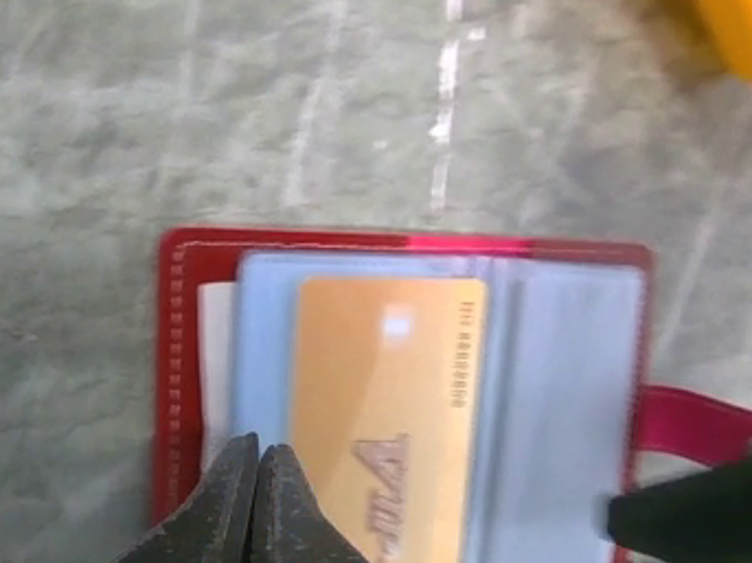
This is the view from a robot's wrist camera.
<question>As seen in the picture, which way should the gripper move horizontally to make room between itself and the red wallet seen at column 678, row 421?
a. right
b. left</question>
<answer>b.</answer>
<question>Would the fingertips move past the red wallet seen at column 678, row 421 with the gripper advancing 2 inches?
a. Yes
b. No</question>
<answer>b.</answer>
